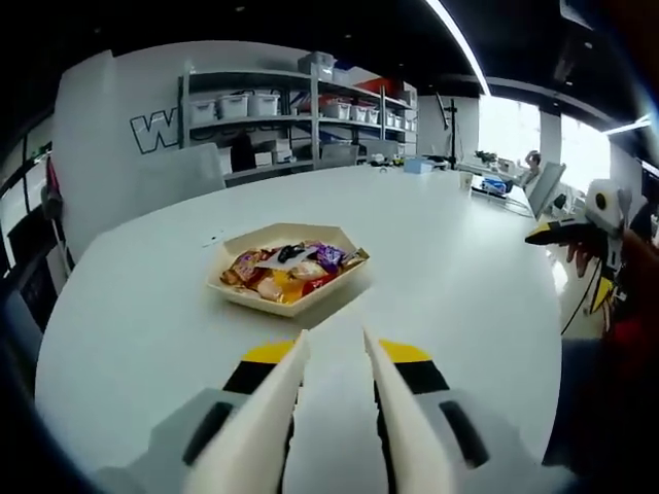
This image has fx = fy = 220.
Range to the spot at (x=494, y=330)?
roughly 18 centimeters
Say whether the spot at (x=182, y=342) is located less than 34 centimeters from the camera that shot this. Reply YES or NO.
YES
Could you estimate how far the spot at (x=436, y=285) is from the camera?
roughly 26 centimeters
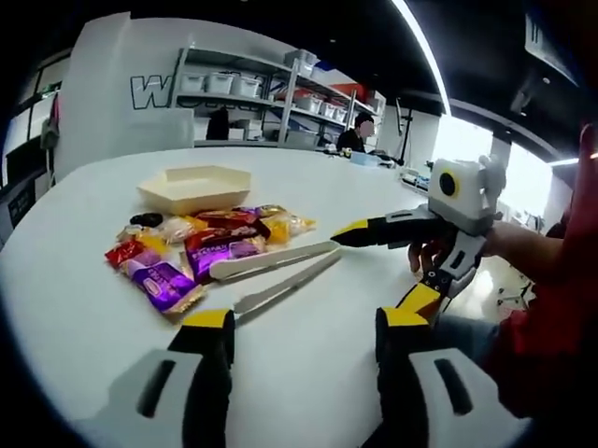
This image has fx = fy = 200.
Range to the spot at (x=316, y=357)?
roughly 11 centimeters
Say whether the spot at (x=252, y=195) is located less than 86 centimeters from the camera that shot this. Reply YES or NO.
YES
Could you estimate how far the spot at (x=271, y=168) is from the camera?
roughly 63 centimeters
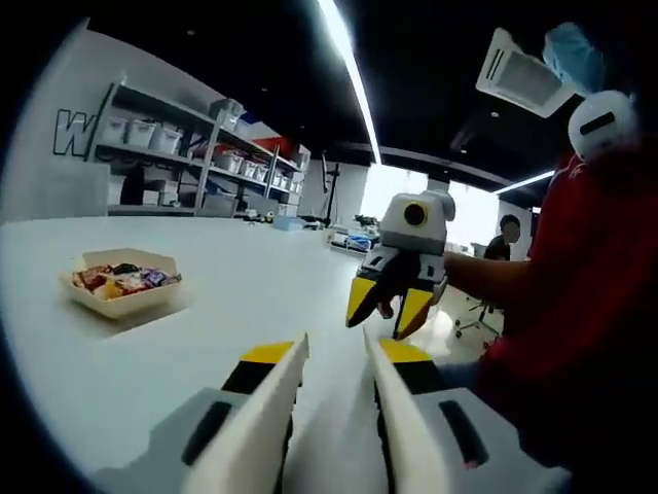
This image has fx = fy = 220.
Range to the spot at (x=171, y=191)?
roughly 201 centimeters
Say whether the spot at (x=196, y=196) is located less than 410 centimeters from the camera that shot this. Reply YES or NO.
YES
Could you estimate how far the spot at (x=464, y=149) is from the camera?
roughly 358 centimeters
